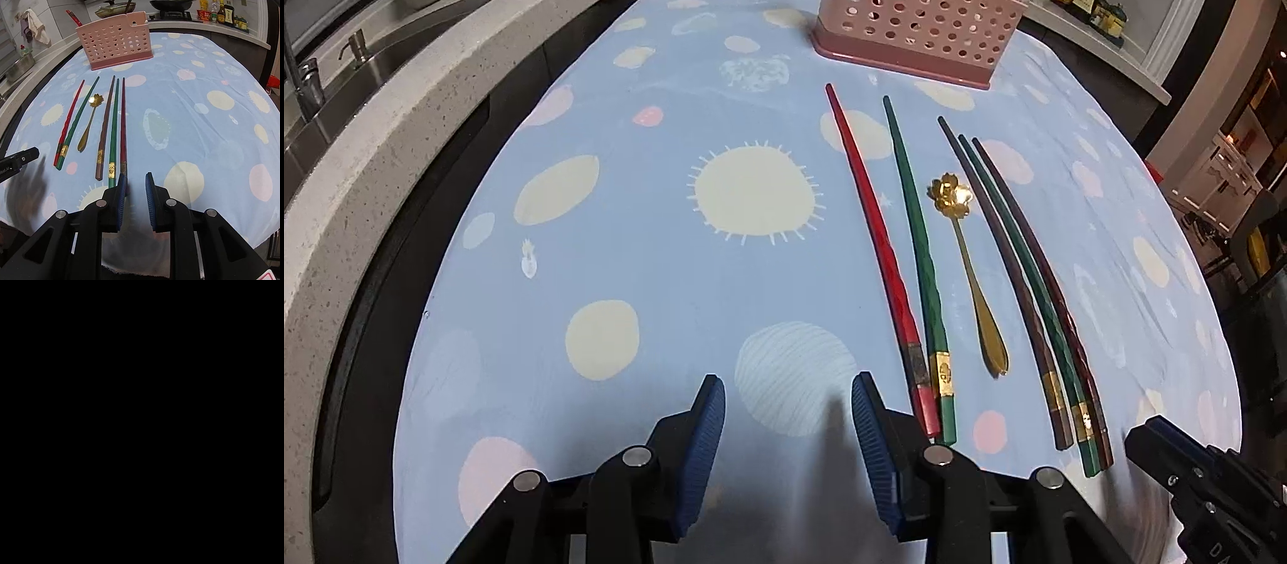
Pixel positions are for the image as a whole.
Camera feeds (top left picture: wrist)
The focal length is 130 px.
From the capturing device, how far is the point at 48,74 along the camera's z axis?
0.419 m

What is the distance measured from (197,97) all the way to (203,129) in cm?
6.8

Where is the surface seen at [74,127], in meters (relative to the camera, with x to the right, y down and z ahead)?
(-0.110, -0.022, 0.207)

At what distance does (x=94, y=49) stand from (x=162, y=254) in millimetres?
430

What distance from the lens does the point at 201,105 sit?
0.634ft

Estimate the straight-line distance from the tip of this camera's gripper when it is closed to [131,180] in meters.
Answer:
0.018

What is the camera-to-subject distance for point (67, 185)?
150mm

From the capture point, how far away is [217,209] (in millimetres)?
109

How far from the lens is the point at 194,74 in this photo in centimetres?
24.6

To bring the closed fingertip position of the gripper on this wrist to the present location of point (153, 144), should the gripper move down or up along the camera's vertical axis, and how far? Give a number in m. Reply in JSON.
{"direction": "up", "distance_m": 0.035}

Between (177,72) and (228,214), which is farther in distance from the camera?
(177,72)

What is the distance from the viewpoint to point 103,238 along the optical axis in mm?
109

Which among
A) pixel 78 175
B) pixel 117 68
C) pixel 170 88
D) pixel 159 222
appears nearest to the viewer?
pixel 159 222

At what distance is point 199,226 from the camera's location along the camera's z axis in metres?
0.063

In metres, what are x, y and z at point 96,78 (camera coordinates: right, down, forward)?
(-0.105, -0.151, 0.291)

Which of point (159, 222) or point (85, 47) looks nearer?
point (159, 222)

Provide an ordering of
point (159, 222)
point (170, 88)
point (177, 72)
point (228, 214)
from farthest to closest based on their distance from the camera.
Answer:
point (177, 72)
point (170, 88)
point (228, 214)
point (159, 222)

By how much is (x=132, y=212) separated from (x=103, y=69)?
1.133ft

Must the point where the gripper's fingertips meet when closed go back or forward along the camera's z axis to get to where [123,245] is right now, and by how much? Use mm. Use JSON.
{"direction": "back", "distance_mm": 24}

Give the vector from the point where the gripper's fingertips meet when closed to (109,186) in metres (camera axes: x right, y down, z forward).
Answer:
(-0.031, 0.012, 0.015)

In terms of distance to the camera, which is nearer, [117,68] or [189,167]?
[189,167]

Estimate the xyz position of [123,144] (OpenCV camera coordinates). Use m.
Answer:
(-0.022, 0.006, 0.173)

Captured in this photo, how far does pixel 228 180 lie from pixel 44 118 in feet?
1.155

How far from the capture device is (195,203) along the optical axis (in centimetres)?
11.8

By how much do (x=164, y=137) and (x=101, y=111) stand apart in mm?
118

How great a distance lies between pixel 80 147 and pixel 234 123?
23.1 centimetres

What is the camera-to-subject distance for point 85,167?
0.532 ft
